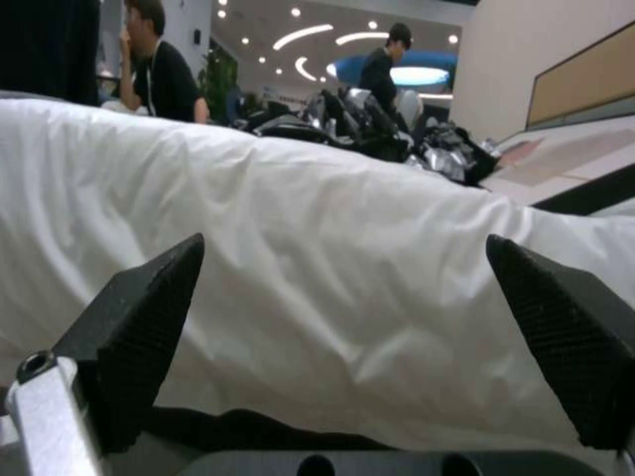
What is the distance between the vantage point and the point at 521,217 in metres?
0.355

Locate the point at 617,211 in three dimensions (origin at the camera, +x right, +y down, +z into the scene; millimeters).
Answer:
(341, -21, 371)

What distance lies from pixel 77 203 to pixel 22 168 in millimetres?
85

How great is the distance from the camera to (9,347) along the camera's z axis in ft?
1.457

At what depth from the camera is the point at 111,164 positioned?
397mm

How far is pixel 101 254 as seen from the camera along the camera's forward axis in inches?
15.19

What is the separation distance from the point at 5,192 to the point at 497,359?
0.598 meters

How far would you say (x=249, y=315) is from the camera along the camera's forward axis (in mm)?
363

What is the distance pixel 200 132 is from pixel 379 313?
27.7 centimetres

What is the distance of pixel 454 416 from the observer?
0.339 metres

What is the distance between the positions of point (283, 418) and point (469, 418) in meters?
0.212

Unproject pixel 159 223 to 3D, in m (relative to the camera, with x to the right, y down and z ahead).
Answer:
(-0.194, -0.010, 0.380)

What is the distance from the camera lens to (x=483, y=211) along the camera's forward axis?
35.8cm

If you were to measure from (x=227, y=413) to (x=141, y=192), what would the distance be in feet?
0.801

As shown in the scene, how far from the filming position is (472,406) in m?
0.332

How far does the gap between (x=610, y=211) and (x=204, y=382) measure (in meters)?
0.506

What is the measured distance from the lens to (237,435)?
453 millimetres

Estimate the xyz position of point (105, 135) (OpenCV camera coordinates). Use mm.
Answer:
(-276, -95, 404)
